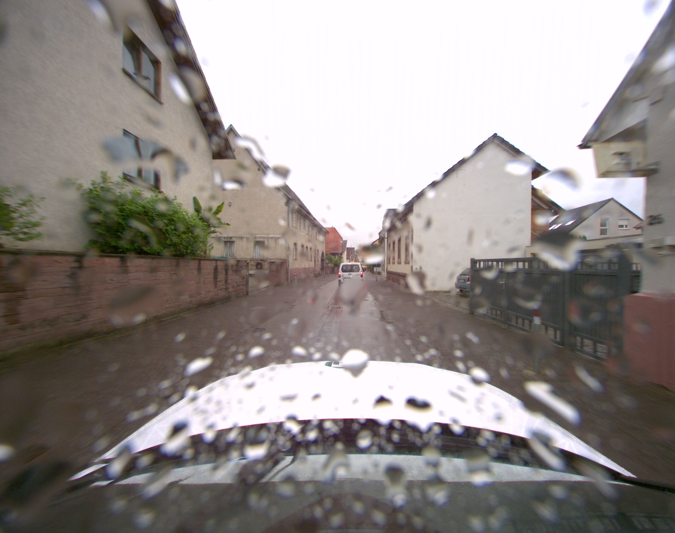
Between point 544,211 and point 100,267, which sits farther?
point 544,211

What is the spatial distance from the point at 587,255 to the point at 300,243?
22.8m

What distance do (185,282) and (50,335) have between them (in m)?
3.33

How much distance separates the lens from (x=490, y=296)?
6.89 metres

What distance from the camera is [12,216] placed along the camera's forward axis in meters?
4.49

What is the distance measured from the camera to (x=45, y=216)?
4.87 metres

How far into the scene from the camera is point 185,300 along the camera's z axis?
720 centimetres

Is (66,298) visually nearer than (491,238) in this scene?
Yes

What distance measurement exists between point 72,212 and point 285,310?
552 cm

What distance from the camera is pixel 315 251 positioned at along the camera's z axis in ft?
112

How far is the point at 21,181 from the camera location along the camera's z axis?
4.55 m

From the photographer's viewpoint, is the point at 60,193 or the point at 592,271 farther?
the point at 60,193

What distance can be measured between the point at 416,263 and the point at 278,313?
9857 millimetres

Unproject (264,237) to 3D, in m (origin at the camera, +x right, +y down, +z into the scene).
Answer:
(-6.53, -2.30, 21.26)

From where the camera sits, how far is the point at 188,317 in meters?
6.62

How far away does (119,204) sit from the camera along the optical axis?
5.91 meters

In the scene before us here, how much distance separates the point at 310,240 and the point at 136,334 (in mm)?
25648

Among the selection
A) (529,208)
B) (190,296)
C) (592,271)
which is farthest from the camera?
(529,208)

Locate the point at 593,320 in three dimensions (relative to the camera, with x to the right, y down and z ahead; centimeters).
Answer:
(391, 85, 393)

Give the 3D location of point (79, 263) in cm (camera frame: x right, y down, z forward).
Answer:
(-454, -3, 436)

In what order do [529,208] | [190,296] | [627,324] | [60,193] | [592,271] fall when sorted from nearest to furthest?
[627,324] < [592,271] < [60,193] < [190,296] < [529,208]

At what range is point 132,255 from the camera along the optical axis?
623 centimetres

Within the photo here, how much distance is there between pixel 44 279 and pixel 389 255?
2380 cm
